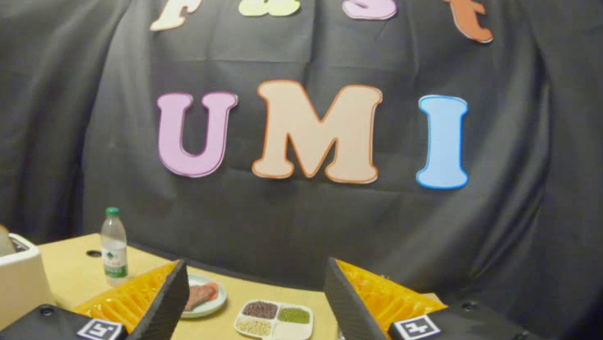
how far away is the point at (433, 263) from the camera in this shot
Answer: about 689 mm
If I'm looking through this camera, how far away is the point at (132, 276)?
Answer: about 562 mm
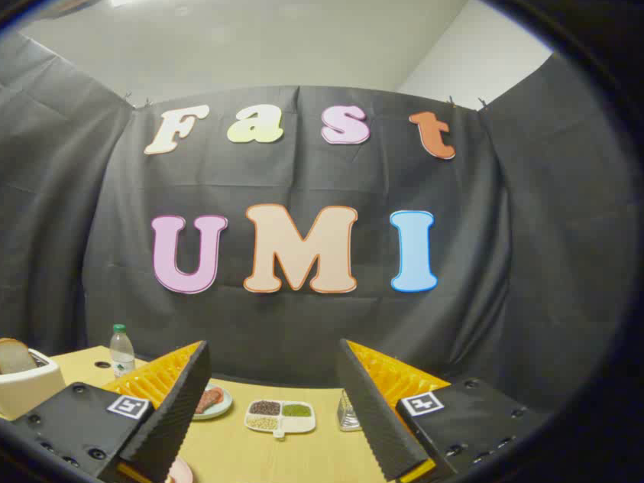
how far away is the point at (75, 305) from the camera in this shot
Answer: about 602 mm
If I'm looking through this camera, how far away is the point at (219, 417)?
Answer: about 406 mm
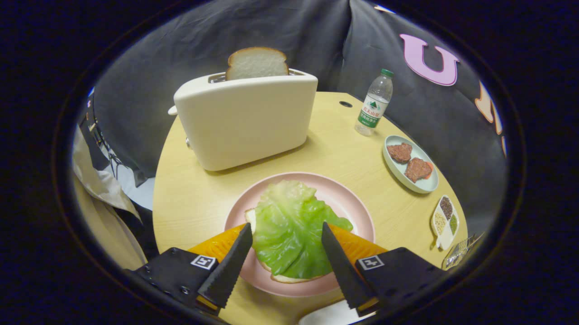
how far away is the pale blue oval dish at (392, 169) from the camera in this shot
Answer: about 283 mm
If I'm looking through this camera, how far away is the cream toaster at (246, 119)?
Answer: about 189 mm
